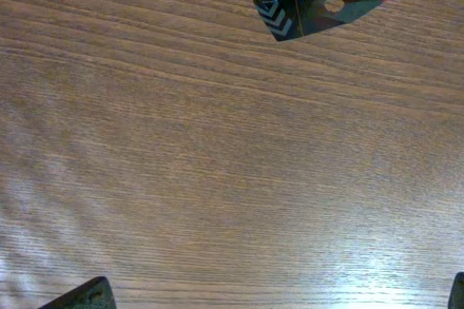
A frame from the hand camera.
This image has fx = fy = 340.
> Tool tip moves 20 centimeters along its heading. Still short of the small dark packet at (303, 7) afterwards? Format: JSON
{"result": false}
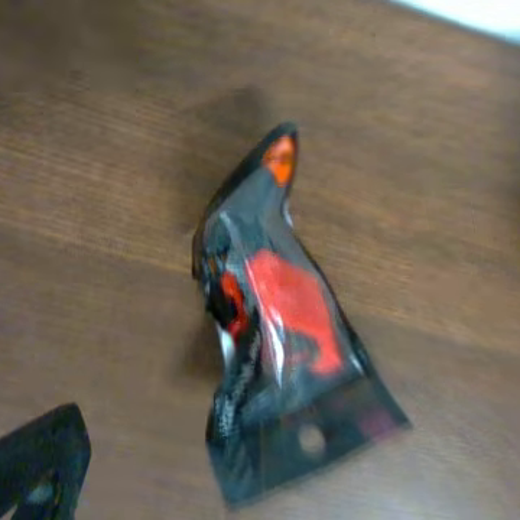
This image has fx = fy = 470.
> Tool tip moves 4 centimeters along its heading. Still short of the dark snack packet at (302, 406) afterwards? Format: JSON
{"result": true}
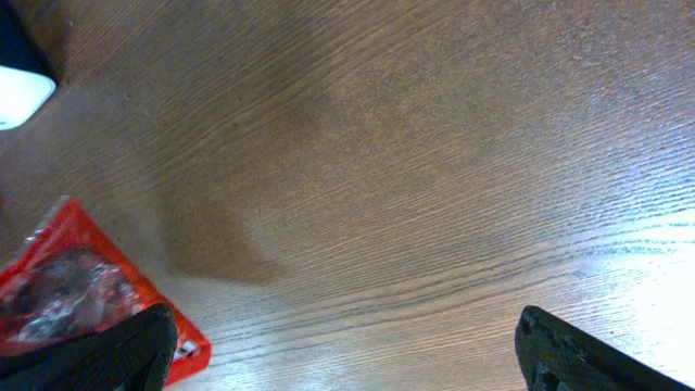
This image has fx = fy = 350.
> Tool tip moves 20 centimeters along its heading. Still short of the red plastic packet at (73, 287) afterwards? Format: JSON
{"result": false}
